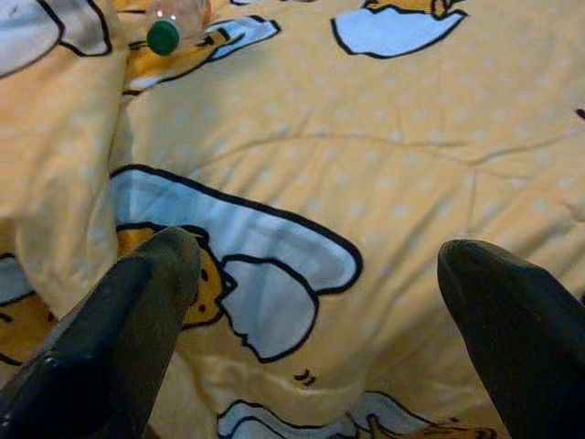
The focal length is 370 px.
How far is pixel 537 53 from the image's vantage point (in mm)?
312

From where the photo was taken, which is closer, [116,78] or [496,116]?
[496,116]

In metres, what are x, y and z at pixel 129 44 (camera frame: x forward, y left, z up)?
(0.393, 0.173, 0.183)

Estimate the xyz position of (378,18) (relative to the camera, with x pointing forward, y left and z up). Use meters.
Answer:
(0.380, -0.090, 0.204)

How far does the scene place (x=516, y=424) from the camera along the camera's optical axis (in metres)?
0.07

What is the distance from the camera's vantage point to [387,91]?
1.006ft

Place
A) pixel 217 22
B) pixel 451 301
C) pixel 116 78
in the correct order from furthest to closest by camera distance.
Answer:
1. pixel 217 22
2. pixel 116 78
3. pixel 451 301

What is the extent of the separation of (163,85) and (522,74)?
311mm

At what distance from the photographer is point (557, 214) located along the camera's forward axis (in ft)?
0.78

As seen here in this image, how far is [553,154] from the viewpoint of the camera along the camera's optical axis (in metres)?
0.25

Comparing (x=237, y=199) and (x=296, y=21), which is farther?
(x=296, y=21)

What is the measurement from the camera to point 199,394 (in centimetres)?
38.7

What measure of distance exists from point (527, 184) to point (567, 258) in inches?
2.07

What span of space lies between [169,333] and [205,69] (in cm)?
32.4

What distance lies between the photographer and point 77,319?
62 millimetres

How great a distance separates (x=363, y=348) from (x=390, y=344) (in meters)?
0.02

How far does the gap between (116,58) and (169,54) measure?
5.0cm

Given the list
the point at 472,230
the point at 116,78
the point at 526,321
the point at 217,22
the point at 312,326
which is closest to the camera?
the point at 526,321

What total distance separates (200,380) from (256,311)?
143 millimetres

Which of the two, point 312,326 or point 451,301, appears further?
point 312,326

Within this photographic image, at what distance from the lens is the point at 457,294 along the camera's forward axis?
9.3 cm

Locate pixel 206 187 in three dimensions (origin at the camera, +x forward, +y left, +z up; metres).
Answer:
(0.285, 0.066, 0.022)

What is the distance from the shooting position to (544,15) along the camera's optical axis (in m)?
0.34
